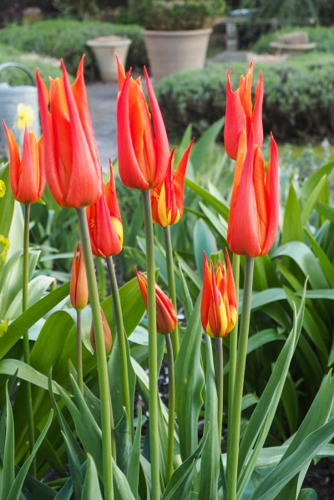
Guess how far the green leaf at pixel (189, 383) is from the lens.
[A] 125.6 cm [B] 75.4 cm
[B]
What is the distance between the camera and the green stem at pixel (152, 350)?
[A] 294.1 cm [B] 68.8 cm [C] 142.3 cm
[B]
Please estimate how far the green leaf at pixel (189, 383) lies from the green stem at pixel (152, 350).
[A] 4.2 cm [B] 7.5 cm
[B]
